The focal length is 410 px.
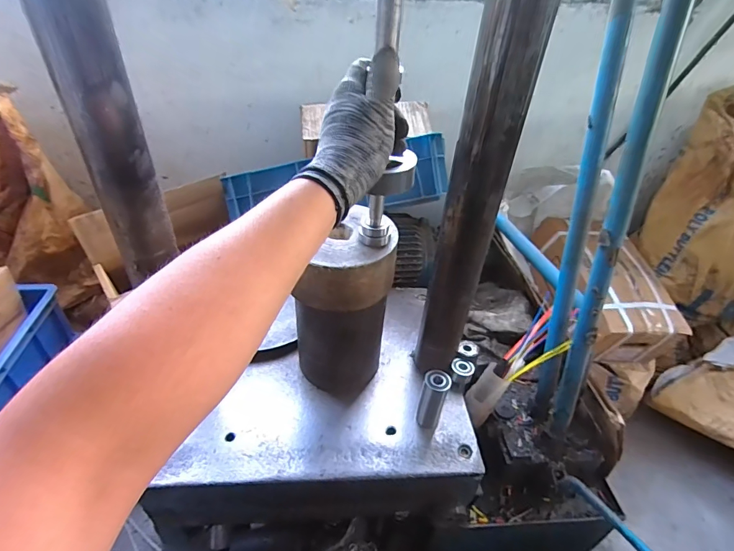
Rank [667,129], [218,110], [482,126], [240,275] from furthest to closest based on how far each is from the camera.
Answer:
[667,129]
[218,110]
[482,126]
[240,275]

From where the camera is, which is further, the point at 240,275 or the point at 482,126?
the point at 482,126

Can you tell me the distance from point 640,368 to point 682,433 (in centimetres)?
27.7

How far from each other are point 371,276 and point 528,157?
0.889 m

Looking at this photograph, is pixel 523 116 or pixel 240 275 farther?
pixel 523 116

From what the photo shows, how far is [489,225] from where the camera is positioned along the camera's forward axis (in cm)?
50.7

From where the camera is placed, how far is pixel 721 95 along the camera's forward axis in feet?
3.477

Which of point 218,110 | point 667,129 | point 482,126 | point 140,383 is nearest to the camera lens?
point 140,383

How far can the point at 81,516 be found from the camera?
7.77 inches

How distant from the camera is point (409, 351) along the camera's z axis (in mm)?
705

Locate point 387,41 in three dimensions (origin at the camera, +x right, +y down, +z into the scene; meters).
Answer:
(0.017, -0.209, 0.378)

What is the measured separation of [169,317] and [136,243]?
0.275m

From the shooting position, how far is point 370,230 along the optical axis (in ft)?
1.632

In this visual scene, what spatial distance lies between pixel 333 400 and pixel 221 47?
79.0cm

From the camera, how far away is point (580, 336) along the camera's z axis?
1.869 feet

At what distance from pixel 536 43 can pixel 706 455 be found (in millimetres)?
1227

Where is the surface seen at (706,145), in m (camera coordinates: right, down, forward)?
(0.830, -0.317, 1.057)

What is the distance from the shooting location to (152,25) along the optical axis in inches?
34.24

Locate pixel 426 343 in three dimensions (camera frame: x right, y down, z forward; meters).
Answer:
(0.090, 0.107, 0.642)

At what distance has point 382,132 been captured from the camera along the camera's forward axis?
0.367 meters

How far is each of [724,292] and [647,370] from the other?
30.9 centimetres

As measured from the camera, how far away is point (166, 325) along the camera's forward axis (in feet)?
0.789

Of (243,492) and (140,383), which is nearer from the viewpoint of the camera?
(140,383)
